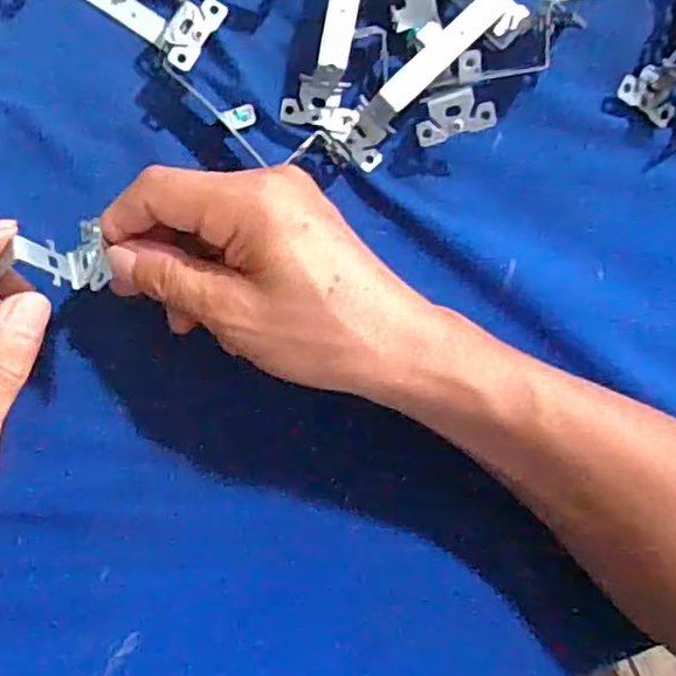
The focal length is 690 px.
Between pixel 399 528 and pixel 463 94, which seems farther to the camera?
pixel 399 528

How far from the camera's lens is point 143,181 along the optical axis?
9.86 inches

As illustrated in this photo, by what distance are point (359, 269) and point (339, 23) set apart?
115 mm

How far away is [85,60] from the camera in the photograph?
304 millimetres

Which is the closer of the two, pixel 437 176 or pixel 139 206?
pixel 139 206

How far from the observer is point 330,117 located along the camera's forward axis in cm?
32.1

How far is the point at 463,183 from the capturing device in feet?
1.086

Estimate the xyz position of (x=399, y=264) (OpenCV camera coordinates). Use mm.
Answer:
(27, -36, 336)

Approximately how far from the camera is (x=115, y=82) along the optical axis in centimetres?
30.7

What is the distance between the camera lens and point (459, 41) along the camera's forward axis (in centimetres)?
30.2

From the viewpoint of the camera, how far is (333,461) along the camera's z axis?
14.04 inches

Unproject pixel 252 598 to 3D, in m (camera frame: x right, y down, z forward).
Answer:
(-0.046, 0.133, 0.358)

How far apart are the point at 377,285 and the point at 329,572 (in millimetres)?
169

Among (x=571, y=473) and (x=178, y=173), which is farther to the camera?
(x=571, y=473)

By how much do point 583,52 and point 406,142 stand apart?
9.2cm

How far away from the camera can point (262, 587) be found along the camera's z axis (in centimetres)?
35.8

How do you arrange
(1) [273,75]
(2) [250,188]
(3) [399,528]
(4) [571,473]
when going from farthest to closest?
(3) [399,528] > (1) [273,75] > (4) [571,473] > (2) [250,188]

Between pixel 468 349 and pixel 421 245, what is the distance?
0.078m

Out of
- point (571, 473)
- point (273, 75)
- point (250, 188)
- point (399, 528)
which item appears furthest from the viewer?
point (399, 528)

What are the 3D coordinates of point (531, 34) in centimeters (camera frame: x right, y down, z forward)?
(8.5, -13.8, 32.2)

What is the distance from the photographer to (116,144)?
30.9cm

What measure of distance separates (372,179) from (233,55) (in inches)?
3.44
